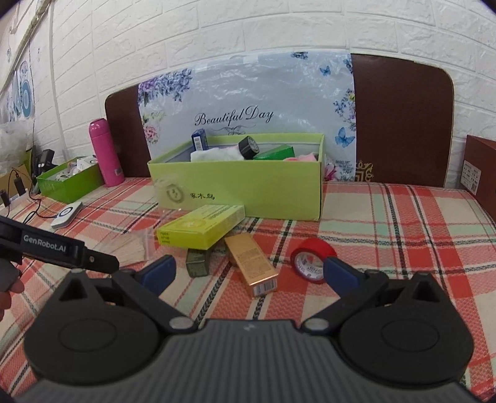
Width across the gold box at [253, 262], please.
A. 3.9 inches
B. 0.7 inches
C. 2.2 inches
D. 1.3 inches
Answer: D.
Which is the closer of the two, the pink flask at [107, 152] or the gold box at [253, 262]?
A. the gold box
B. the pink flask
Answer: A.
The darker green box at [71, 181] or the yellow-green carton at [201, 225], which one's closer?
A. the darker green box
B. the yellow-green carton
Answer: B.
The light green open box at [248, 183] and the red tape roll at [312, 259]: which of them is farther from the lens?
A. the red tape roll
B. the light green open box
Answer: B.
